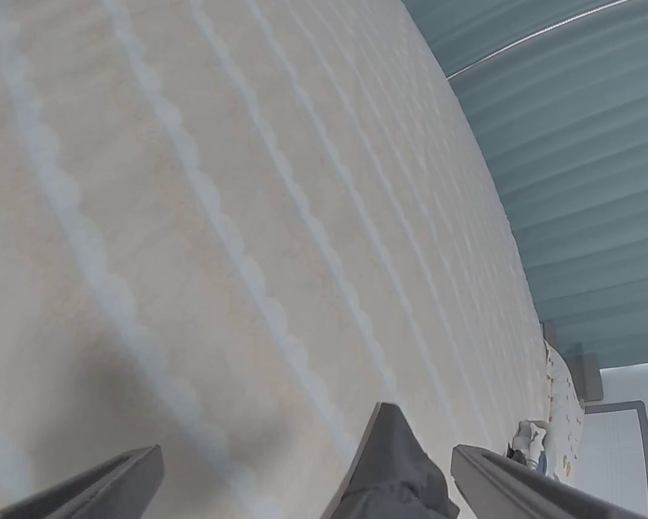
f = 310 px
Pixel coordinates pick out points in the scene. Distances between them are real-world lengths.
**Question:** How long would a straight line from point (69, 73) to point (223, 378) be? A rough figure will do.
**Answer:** 19 cm

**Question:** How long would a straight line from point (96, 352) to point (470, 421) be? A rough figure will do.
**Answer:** 45 cm

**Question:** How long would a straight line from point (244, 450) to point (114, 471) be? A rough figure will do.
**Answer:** 10 cm

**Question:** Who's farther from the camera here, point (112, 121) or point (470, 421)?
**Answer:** point (470, 421)

